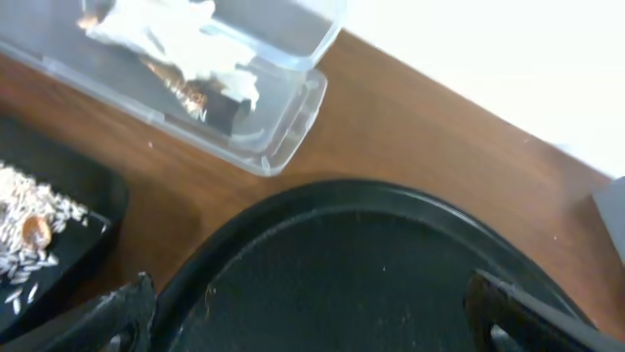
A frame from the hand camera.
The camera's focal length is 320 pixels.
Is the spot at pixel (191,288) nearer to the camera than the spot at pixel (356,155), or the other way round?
spot at pixel (191,288)
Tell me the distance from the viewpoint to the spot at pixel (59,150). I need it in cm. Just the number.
20.5
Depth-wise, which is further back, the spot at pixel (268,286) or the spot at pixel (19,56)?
spot at pixel (19,56)
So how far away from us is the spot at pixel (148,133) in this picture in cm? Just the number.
25.1
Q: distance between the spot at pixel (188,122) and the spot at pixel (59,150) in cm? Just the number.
9.0
